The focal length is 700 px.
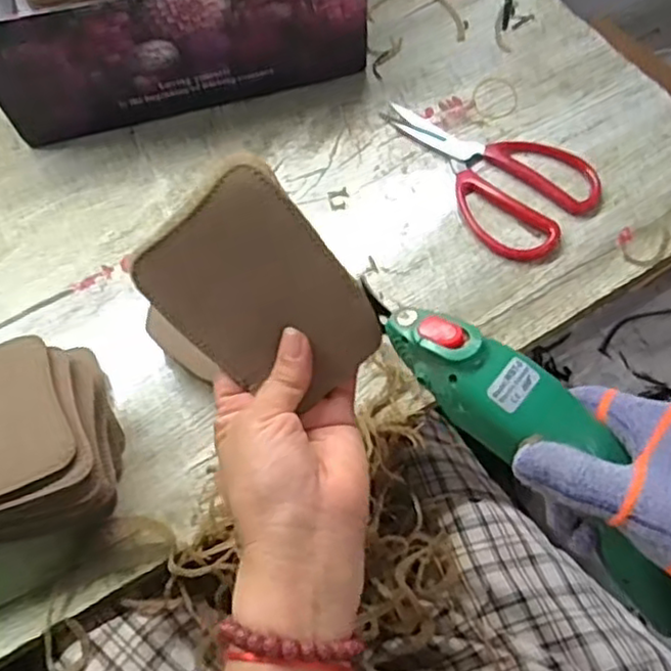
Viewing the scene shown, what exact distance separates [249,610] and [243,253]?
0.167 meters

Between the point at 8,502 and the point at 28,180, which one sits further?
the point at 28,180

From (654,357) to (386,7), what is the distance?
0.698 meters

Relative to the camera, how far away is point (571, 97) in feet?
1.981

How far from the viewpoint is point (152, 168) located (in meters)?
0.594

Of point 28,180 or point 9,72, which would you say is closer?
point 9,72

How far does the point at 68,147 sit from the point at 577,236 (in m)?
0.433

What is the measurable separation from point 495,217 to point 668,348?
0.674 meters

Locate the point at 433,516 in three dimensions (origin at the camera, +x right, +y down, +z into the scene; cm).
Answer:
(7.1, 13.1, 51.0)

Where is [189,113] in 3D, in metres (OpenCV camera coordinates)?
(-0.129, -0.197, 0.623)

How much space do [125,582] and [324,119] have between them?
399mm

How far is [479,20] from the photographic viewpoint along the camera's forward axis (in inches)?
25.94

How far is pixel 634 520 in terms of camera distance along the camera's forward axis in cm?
29.1

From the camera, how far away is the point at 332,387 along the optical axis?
1.255ft

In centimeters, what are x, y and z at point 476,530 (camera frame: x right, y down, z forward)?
(10.1, 13.9, 50.1)

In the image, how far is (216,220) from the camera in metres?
0.351

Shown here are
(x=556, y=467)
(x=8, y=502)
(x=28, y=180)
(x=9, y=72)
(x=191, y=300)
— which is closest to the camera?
(x=556, y=467)

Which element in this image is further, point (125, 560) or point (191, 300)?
point (125, 560)

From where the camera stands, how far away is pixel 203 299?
363 mm

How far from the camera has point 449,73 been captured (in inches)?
24.78

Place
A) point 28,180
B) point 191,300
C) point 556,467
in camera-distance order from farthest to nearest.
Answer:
1. point 28,180
2. point 191,300
3. point 556,467

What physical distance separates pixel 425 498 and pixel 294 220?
0.858 feet

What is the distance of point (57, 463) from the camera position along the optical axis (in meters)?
0.408
